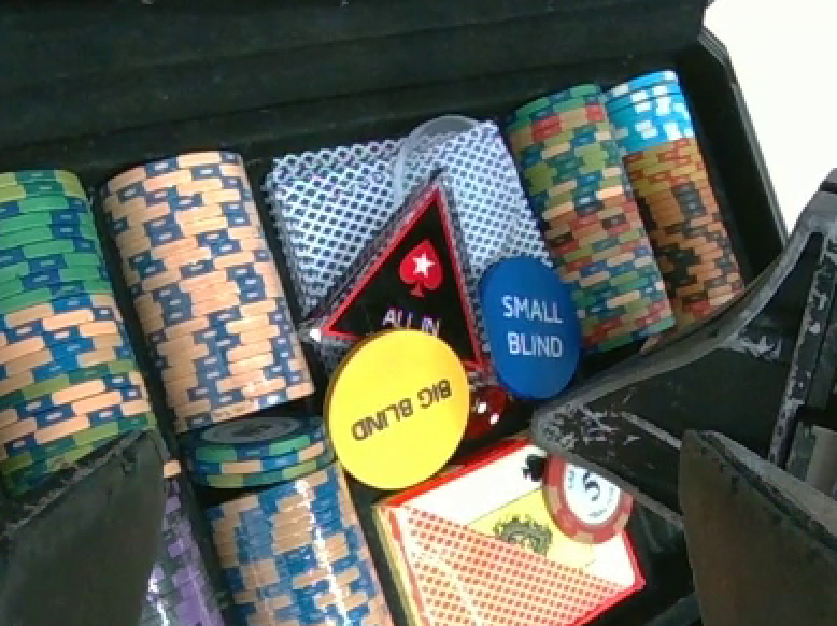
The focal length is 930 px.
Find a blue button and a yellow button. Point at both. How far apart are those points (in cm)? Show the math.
Blue button: at (528, 308), depth ~ 31.2 cm
Yellow button: at (401, 379), depth ~ 27.3 cm
Gap across the image ~ 4.7 cm
Depth gap = 31.2 - 27.3 = 3.9 cm
Total distance = sqrt(gap across the image**2 + depth gap**2) = sqrt(4.7**2 + 3.9**2) = 6.1 cm
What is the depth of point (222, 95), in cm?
23.9
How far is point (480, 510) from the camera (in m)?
0.29
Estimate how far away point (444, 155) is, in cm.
30.0
